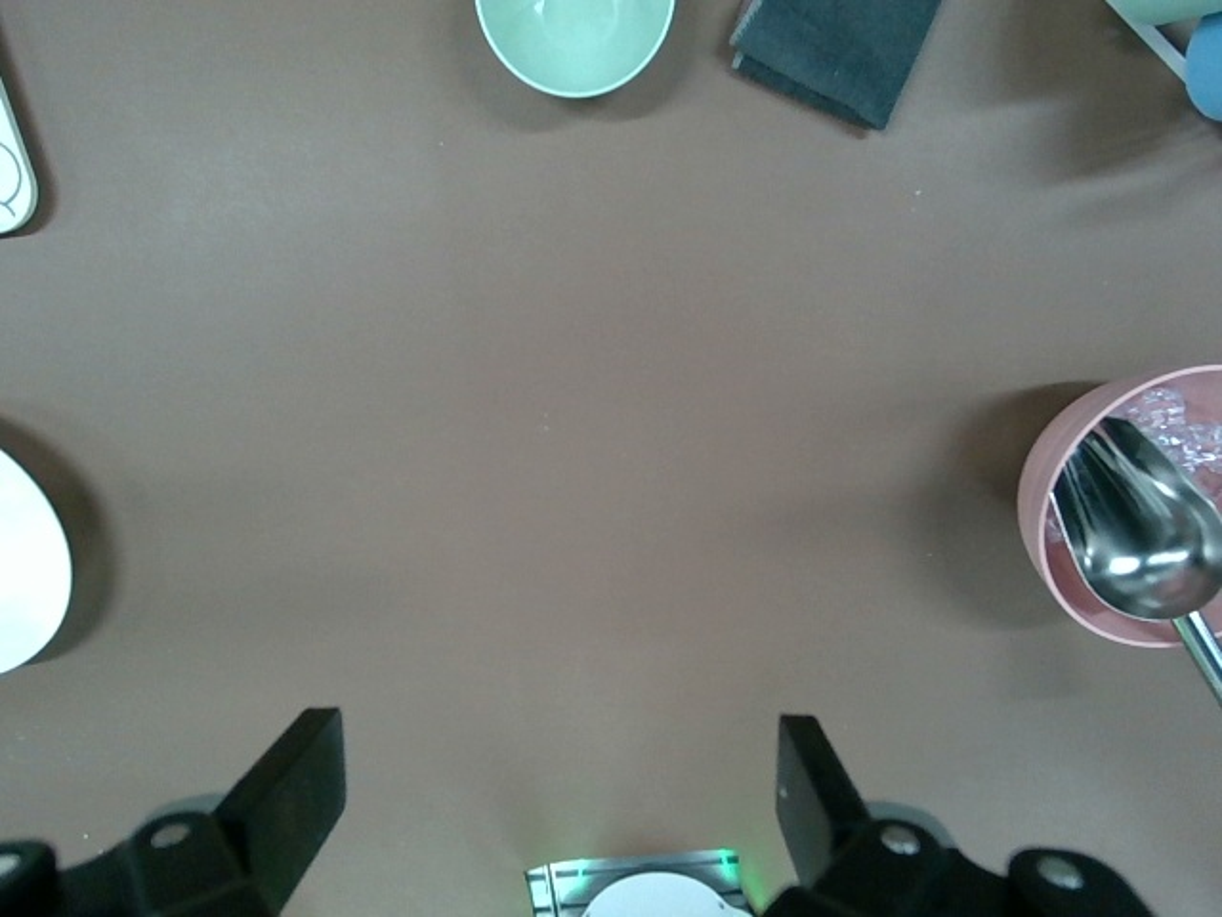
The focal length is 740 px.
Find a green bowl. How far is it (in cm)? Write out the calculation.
Location: (573, 39)
Opposite edges: (493, 49), (657, 49)
Size in the image = 657 - 493 = 164 px
True size ≈ 10.3 cm
Depth = focal length × true size / size in the image = 740 × 10.3 / 164 = 46.5 cm
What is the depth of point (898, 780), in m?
0.647
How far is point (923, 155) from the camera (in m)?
0.508
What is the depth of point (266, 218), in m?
0.522
